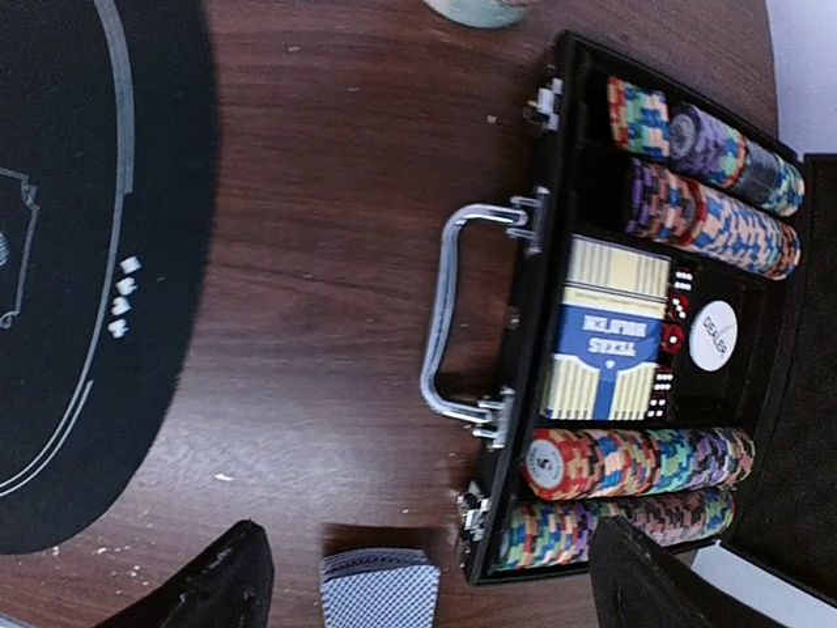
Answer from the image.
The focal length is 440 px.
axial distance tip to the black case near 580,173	14.6 cm
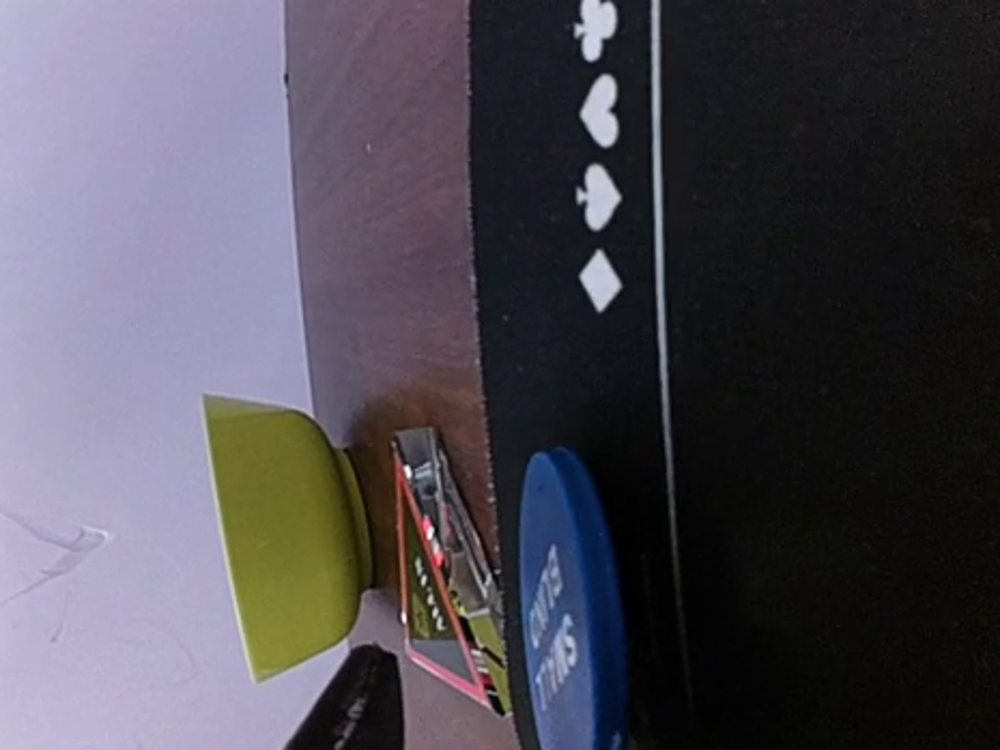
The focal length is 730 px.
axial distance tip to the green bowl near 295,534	11.1 cm
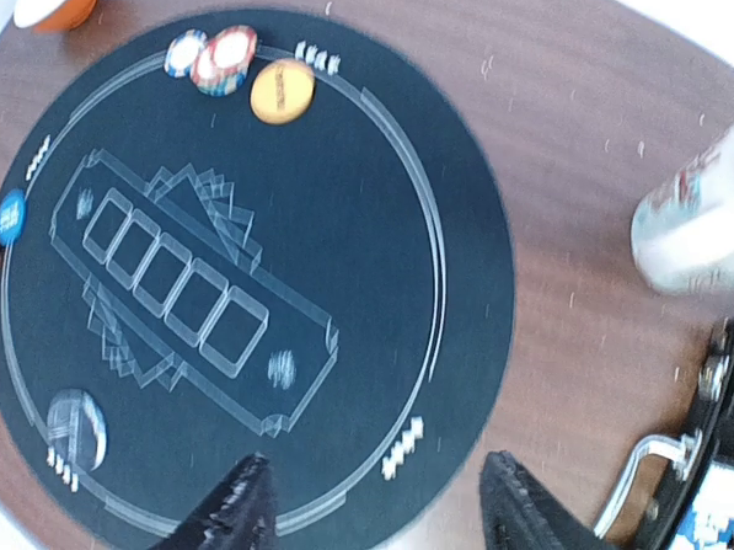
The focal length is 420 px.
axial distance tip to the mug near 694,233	10.3 cm
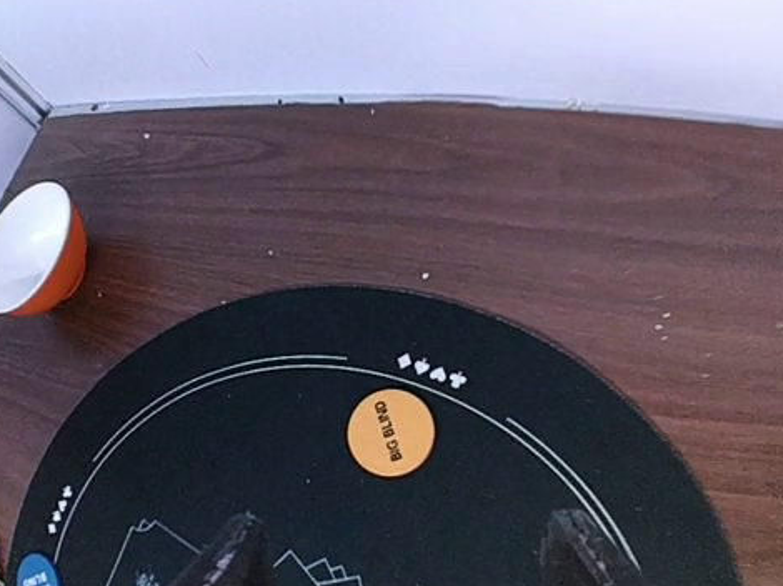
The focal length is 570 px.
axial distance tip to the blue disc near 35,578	11.5 cm
